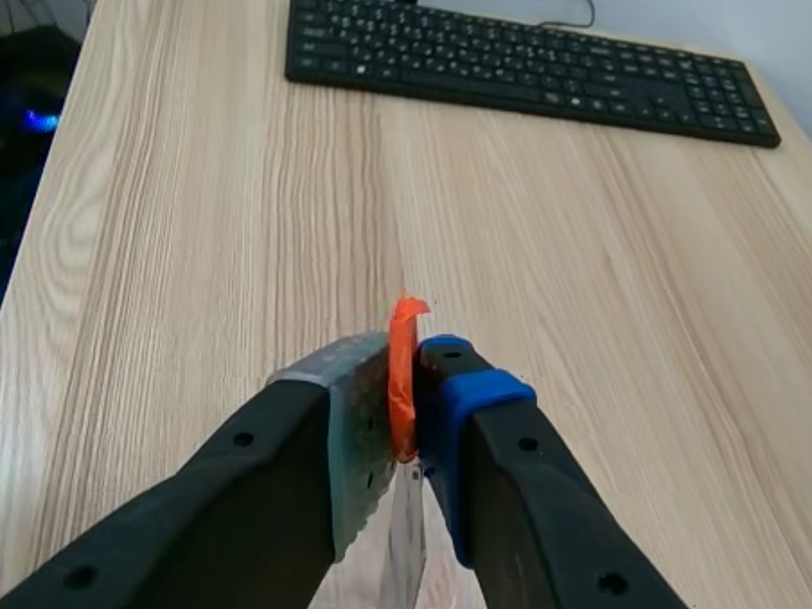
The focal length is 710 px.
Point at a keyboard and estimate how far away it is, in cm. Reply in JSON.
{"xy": [525, 63], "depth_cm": 57.2}
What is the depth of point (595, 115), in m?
0.560
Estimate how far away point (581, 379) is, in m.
0.391
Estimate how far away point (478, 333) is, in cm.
39.6
